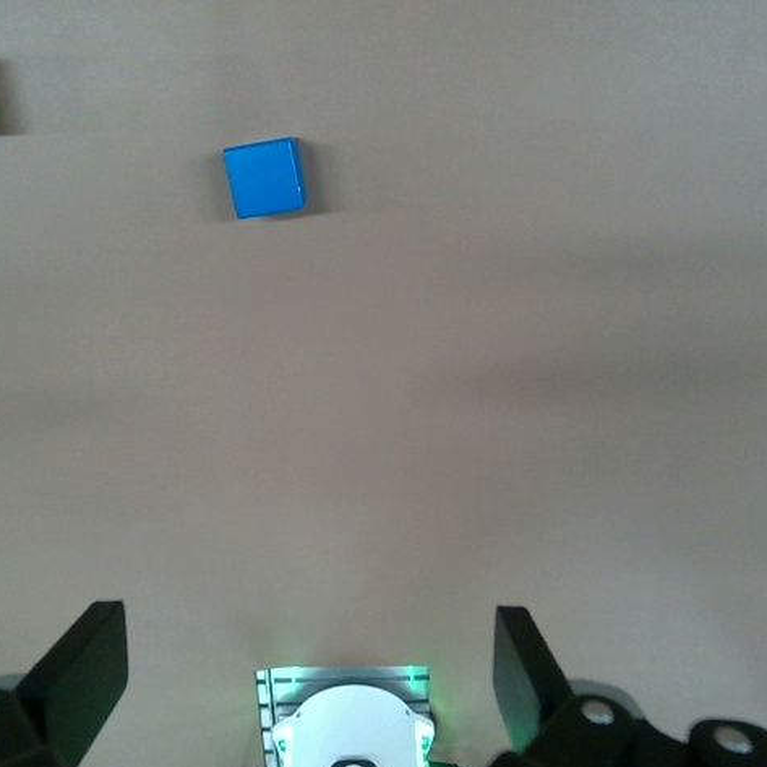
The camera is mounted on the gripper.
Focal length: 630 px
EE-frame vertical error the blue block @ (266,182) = Up: 177 mm
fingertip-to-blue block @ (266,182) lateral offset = Left: 54 mm
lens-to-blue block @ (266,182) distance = 457 mm
